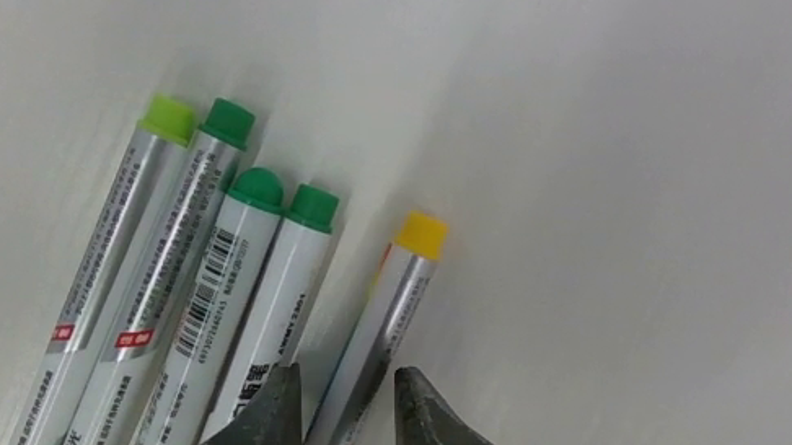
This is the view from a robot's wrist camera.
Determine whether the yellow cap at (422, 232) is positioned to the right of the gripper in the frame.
yep

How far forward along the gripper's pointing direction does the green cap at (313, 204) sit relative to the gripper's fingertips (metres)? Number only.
0.022

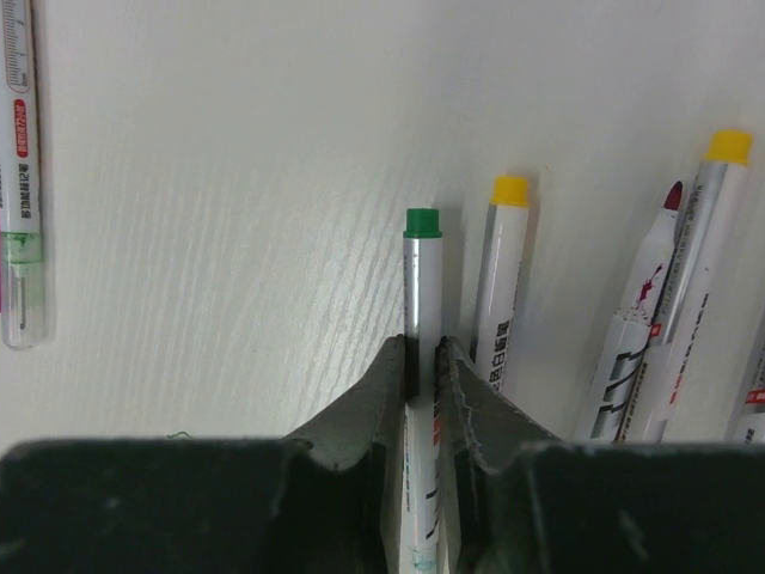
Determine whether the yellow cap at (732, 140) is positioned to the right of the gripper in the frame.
yep

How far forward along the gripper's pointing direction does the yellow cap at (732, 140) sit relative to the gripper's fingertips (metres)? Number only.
0.024

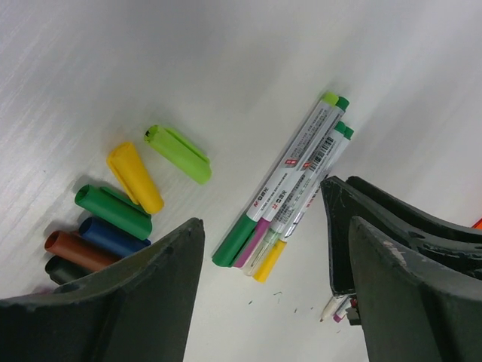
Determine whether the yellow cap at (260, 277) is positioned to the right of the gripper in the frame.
nope

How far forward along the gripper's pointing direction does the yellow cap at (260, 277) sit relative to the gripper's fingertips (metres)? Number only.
0.024

